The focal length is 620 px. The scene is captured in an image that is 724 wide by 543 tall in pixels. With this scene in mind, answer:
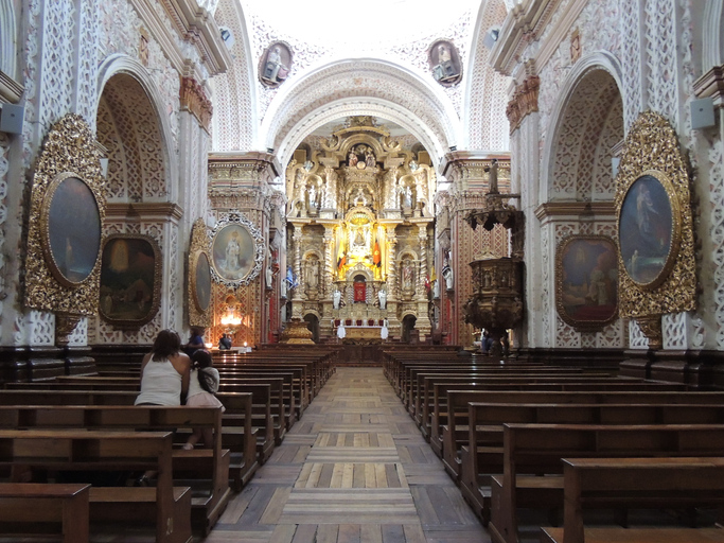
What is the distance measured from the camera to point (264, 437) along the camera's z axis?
4.98 m

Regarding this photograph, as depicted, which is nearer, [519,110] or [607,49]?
[607,49]

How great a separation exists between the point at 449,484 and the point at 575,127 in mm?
7316

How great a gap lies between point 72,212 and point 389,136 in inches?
926

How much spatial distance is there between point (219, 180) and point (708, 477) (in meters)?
18.6

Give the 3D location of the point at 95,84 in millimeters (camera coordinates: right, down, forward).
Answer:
(-3126, -2198, 7234)

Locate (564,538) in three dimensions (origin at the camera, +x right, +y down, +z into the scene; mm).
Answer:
(596, 785, 1845)

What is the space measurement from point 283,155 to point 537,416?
1992 cm

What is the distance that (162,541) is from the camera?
2397 mm

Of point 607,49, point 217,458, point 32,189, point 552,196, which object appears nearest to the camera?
point 217,458

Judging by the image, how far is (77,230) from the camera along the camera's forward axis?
6.35 meters

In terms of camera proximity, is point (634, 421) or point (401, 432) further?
point (401, 432)

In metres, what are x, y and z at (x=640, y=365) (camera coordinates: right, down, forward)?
(2.84, 0.96, 6.40)

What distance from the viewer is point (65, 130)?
6105mm

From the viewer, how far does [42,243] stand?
222 inches

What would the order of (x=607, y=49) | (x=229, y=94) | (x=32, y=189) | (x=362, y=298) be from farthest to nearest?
1. (x=362, y=298)
2. (x=229, y=94)
3. (x=607, y=49)
4. (x=32, y=189)

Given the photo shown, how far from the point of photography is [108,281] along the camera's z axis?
9498 mm

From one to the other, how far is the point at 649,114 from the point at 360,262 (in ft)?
79.3

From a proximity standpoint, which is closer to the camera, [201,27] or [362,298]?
[201,27]

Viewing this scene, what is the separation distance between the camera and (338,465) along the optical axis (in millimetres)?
4661

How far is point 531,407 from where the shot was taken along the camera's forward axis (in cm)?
329

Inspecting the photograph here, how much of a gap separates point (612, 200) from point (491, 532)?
26.0ft

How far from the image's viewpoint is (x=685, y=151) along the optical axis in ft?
18.6
